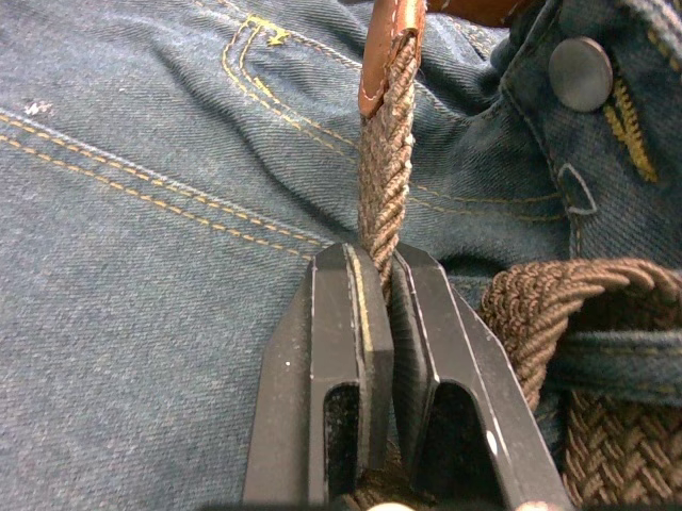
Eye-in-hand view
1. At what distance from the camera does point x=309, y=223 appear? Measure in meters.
0.120 meters
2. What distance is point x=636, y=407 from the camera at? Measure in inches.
2.9 inches
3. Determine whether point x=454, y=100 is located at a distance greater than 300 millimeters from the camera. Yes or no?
no
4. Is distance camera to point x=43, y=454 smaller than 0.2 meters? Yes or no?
yes
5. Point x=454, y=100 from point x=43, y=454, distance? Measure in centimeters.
15.4 centimeters
